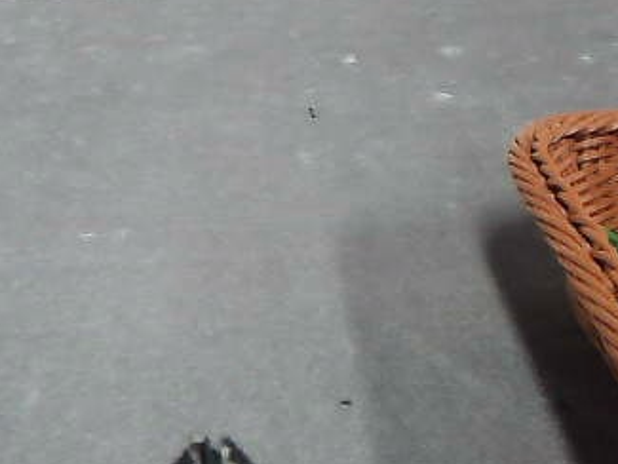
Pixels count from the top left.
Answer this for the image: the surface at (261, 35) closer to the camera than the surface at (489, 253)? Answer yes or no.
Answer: no
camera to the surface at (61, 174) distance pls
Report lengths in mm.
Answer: 457
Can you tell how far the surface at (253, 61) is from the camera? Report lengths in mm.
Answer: 587
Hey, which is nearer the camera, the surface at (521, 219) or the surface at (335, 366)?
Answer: surface at (335, 366)
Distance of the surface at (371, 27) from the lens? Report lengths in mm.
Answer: 632
